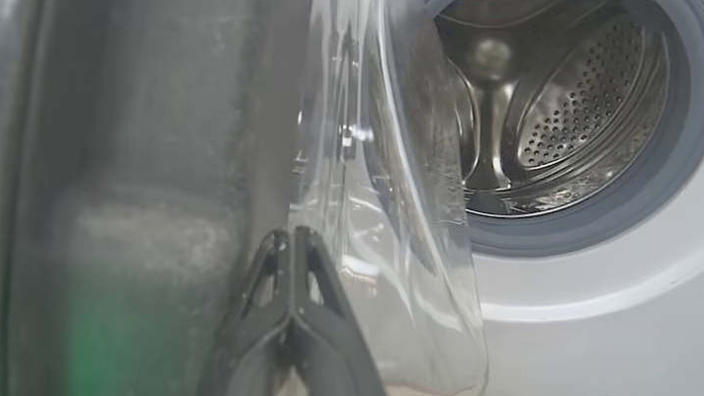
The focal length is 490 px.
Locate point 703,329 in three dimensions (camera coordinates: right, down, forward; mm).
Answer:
(396, 149, 575)

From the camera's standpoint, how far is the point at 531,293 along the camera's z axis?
1.999 feet

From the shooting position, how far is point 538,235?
0.586 meters

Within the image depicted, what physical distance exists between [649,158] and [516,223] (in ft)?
0.498

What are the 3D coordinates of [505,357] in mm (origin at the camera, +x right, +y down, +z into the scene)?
(195, 206, 638)

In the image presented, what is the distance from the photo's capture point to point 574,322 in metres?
0.599

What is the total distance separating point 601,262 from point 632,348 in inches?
4.64

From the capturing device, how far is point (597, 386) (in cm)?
63.4

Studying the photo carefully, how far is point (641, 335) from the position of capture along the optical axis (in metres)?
0.591

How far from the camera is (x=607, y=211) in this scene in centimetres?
56.4

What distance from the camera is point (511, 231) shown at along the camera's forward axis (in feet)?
1.961

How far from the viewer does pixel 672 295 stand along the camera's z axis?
0.563 meters

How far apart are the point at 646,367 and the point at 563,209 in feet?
0.724

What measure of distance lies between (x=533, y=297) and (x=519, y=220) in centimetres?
9.6
